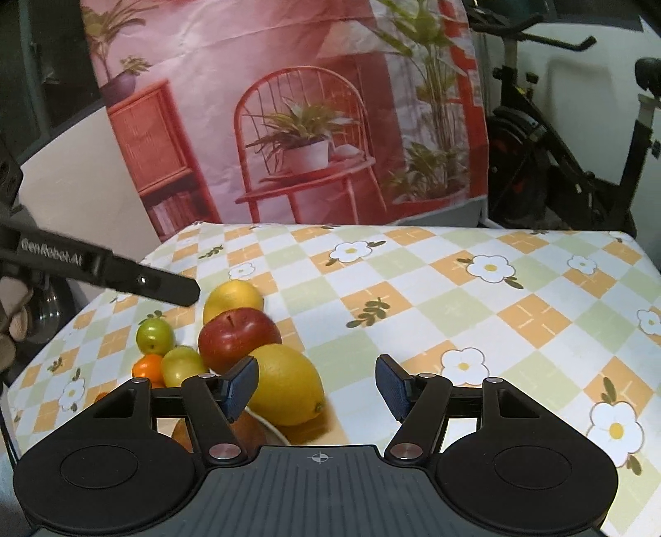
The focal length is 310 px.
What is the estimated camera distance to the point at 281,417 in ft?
0.62

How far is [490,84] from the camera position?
0.88m

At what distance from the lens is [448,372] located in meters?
0.21

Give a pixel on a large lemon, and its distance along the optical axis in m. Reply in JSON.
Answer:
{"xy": [285, 388], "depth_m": 0.188}

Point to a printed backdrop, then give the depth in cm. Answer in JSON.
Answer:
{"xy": [289, 124], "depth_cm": 80.8}

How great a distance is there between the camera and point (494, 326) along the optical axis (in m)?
0.23

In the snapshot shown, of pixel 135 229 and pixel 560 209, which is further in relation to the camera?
pixel 135 229

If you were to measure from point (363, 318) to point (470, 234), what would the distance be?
0.672 feet

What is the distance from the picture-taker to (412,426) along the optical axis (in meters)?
0.07

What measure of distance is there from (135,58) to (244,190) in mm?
552

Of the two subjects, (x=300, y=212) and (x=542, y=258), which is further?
(x=300, y=212)

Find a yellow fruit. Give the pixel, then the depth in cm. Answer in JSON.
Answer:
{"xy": [234, 295], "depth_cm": 28.8}

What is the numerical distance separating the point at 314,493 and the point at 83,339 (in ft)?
1.67

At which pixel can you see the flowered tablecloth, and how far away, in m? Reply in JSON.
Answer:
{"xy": [455, 314], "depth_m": 0.260}

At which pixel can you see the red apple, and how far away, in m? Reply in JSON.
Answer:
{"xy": [238, 337], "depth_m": 0.231}

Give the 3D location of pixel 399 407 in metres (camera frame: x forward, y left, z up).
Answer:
(0.106, -0.031, -0.044)

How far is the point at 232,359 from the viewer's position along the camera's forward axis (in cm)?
22.6

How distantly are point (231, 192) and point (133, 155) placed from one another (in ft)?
1.08

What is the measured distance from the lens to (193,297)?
0.596 feet

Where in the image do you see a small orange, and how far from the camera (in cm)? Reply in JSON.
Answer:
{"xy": [149, 368], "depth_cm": 25.2}

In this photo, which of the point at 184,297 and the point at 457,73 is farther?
the point at 457,73

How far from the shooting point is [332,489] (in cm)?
4.6

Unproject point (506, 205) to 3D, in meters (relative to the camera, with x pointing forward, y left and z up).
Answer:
(1.084, -0.794, 0.352)
